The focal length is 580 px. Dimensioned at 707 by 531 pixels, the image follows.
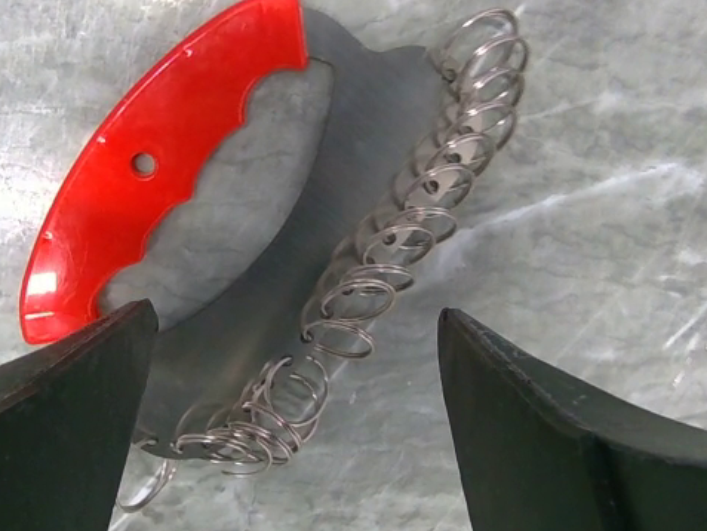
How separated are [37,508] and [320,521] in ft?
0.472

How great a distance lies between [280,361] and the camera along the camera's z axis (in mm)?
187

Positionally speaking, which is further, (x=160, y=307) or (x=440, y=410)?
(x=440, y=410)

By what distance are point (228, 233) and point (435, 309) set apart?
0.238ft

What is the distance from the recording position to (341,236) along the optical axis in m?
0.177

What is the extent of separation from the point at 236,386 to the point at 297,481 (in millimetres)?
46

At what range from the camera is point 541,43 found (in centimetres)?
17.1

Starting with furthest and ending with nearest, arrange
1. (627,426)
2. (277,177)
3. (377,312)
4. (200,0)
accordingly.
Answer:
(377,312)
(277,177)
(200,0)
(627,426)

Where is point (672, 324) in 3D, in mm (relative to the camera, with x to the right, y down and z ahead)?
(117, 22, 221)

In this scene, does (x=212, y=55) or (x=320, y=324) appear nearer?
(x=212, y=55)

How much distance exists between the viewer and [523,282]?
19.9cm

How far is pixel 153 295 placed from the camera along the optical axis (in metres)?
0.170

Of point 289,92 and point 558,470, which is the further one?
point 289,92

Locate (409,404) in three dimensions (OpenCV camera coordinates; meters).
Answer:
(0.019, 0.048, 0.206)

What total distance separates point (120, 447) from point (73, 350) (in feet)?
0.103

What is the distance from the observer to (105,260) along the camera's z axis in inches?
6.21

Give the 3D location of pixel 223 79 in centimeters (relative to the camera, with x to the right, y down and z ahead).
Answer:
(-3.4, -4.9, 14.9)

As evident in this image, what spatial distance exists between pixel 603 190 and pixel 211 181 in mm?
126

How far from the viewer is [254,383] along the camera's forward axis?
7.41 inches

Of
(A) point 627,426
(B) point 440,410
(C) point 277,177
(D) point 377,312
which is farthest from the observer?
(B) point 440,410

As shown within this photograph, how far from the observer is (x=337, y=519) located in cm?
21.7

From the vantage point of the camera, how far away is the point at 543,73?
175 mm

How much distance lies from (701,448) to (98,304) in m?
0.149
